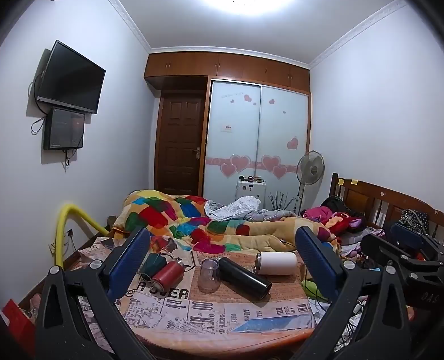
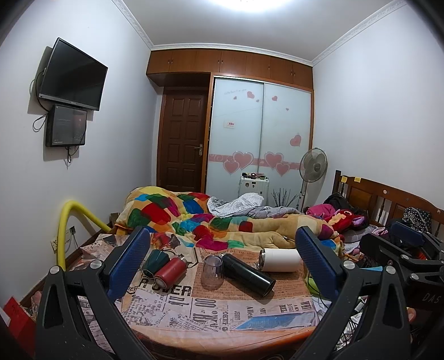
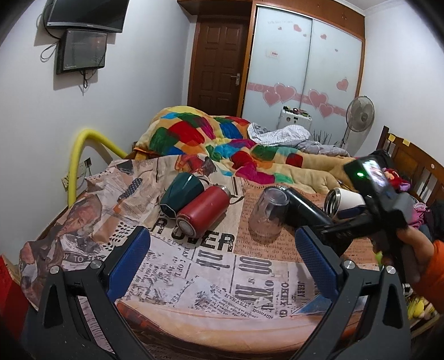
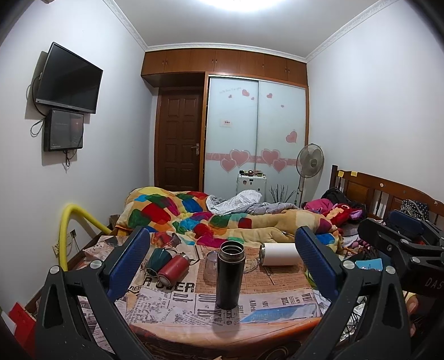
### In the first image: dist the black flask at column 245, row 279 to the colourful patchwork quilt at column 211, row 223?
2 ft

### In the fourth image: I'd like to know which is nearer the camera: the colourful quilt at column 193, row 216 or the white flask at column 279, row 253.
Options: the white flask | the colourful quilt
the white flask

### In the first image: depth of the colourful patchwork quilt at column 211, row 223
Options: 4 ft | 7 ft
4 ft

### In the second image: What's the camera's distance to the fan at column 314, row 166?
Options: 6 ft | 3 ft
6 ft

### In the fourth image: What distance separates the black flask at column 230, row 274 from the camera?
1 ft

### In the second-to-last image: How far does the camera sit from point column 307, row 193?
2 ft

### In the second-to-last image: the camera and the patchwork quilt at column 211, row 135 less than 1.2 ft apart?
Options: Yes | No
No

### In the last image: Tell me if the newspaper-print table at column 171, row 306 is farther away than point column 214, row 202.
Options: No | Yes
No

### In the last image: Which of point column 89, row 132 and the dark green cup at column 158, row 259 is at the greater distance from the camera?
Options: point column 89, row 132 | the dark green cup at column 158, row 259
point column 89, row 132

